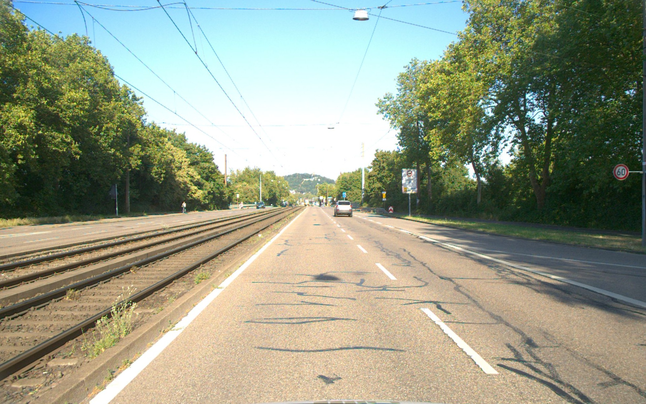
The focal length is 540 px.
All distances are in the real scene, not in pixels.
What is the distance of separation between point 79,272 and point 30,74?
3505 cm

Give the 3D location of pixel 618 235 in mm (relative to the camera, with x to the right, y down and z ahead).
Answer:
(13822, 1661, 25895)

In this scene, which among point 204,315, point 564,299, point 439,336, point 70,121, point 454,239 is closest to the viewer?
point 439,336

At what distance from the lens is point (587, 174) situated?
3081cm

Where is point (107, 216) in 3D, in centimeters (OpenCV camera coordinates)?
(-2423, 191, 5964)

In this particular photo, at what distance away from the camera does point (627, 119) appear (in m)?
25.8

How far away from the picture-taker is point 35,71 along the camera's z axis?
1685 inches

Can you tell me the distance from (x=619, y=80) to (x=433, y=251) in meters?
18.3

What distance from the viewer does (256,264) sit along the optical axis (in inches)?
531

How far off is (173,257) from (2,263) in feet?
14.6

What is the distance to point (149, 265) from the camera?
1411 centimetres

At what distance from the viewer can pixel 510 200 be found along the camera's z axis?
5387 centimetres

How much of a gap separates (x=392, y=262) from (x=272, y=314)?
7311mm

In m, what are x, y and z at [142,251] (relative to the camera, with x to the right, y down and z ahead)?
(-6.26, 1.70, 18.30)

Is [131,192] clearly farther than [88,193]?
Yes

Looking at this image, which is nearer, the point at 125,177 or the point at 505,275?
the point at 505,275

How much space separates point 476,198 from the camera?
174ft

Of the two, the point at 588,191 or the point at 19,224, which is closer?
the point at 588,191

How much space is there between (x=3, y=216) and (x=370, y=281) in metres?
45.6

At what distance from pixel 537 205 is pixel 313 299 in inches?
1412

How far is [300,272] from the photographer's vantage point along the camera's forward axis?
39.3ft

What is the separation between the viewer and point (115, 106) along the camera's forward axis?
180 feet

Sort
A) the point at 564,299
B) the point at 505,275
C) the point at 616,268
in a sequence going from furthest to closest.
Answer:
the point at 616,268, the point at 505,275, the point at 564,299
